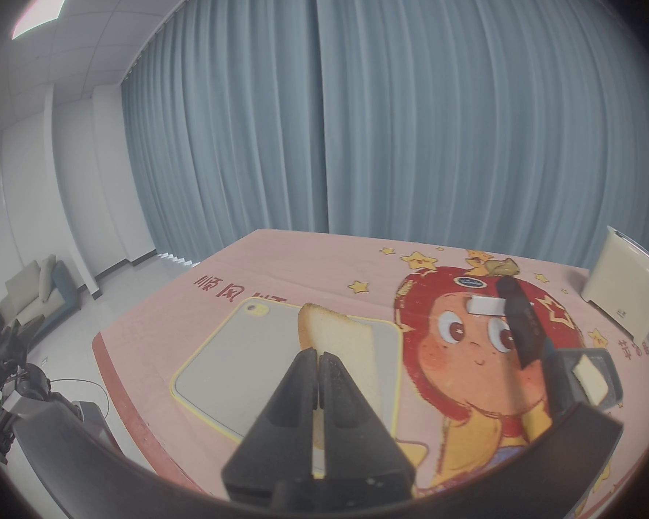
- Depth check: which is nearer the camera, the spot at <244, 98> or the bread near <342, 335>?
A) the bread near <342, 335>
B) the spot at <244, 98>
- A) the bread near <342, 335>
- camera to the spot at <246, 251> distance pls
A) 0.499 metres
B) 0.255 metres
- A) 0.499 metres
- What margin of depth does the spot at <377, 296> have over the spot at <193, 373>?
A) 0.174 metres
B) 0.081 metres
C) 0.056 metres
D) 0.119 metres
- D) 0.119 metres
